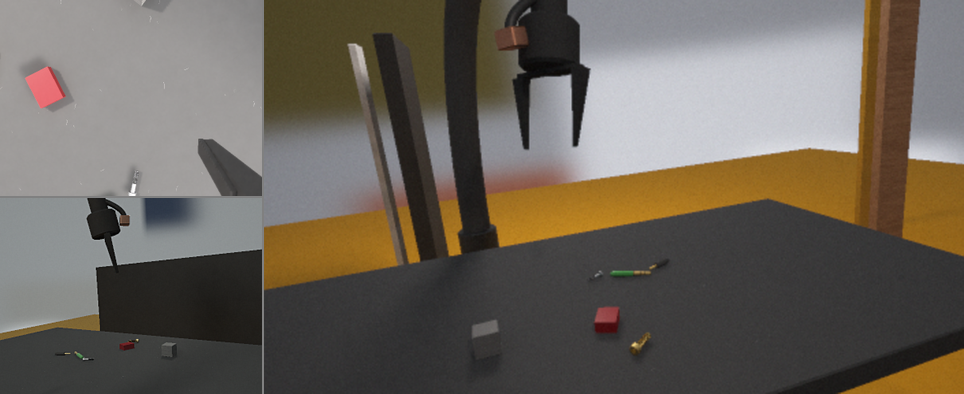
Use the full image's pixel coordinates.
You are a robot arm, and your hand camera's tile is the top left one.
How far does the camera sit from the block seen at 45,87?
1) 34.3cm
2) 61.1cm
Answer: 1
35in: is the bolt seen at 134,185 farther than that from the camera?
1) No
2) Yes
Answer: 1
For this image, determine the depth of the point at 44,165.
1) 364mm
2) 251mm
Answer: 1
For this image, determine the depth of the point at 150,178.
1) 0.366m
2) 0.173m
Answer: 1
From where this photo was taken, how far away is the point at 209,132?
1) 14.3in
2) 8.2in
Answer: 1
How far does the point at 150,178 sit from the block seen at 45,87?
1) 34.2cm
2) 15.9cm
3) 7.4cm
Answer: 2
